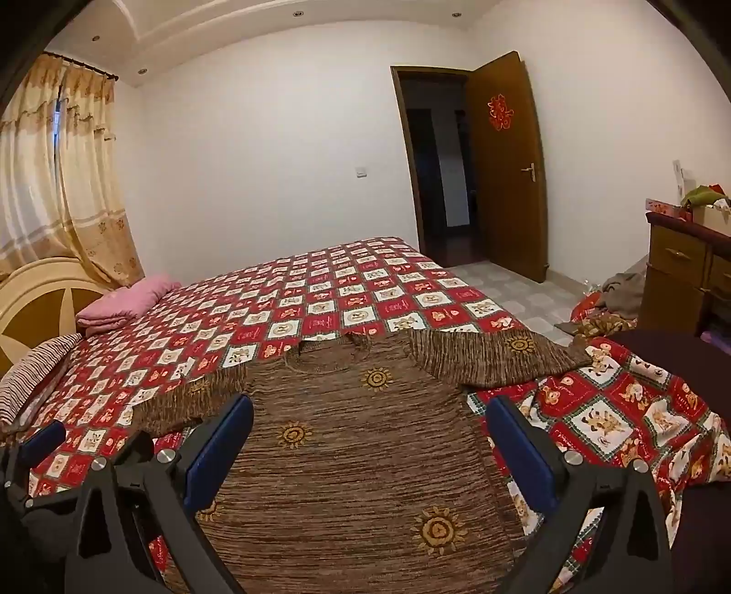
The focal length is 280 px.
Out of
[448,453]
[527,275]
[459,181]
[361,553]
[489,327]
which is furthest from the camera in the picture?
[459,181]

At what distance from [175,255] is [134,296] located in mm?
1110

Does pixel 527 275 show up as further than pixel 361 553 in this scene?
Yes

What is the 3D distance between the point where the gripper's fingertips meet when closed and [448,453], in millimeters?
241

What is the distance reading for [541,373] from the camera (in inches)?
14.81

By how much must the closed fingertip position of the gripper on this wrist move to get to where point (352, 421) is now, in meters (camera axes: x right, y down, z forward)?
(-0.024, 0.118, 0.256)

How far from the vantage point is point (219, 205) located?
2043 millimetres

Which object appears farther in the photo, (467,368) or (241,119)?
(241,119)

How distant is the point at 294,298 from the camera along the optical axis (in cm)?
88.5

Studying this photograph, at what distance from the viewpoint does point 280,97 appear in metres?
1.796

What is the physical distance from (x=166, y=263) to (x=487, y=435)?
2.720m

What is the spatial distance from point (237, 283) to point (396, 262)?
30.46 inches

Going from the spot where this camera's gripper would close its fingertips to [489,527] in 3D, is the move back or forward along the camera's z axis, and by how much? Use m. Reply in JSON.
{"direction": "forward", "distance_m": 0.080}

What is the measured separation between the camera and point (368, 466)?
311mm

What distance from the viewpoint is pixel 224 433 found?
8.9cm

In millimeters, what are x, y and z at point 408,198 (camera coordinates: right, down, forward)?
(363, -1072, 2408)

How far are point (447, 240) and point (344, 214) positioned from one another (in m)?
2.061

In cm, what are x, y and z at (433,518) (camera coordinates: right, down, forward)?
(6.9, 21.7, 23.6)

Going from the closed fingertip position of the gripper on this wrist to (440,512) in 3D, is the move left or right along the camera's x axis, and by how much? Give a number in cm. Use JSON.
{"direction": "right", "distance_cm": 7.6}

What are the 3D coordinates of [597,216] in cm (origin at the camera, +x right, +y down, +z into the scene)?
(160.5, -68.6, 138.7)

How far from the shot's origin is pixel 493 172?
7.455ft

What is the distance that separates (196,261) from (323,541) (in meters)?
2.554

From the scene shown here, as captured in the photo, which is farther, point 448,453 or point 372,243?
point 372,243

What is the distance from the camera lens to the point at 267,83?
67.14 inches

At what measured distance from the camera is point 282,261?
1477 millimetres

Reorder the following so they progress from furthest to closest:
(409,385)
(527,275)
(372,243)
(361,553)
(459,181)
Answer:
(459,181)
(527,275)
(372,243)
(409,385)
(361,553)

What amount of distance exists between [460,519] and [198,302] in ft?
4.132
